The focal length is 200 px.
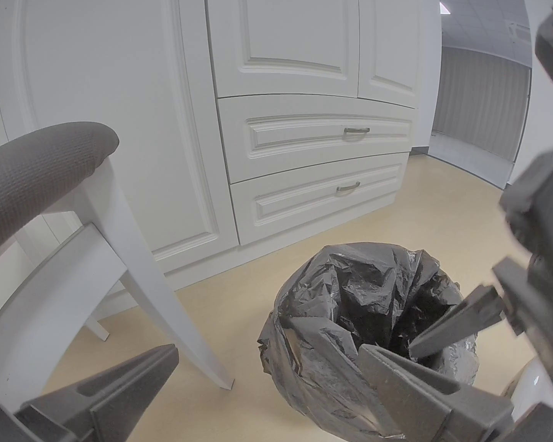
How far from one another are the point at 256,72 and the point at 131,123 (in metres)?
0.258

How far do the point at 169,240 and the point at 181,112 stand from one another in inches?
10.91

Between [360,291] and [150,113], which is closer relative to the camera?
[360,291]

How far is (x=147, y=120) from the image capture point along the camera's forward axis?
30.0 centimetres

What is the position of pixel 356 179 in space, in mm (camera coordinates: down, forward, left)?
(-148, 671, -276)

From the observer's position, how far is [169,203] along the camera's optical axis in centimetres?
39.2

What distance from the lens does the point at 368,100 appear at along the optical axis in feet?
1.727

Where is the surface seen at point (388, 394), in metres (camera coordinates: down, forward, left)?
(0.068, 0.055, -0.047)

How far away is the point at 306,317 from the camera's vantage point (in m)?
0.168

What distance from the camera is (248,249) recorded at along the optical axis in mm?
577

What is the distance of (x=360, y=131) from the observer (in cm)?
55.1

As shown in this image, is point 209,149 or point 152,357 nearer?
point 152,357

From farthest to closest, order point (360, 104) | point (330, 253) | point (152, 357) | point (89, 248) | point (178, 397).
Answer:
point (360, 104)
point (178, 397)
point (330, 253)
point (89, 248)
point (152, 357)

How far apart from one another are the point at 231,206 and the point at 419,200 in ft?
3.366

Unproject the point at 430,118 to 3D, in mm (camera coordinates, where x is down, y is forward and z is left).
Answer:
(-1136, 1701, -1617)

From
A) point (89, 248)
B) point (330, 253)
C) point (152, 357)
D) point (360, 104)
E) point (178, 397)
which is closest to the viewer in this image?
point (152, 357)

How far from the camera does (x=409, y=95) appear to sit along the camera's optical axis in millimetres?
614

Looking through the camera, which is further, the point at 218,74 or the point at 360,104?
the point at 360,104

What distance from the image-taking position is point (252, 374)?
1.070 feet

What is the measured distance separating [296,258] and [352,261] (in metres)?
0.386

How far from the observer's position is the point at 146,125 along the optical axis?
0.303 metres

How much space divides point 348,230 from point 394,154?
0.359 metres

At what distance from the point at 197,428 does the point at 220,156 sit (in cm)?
54.1
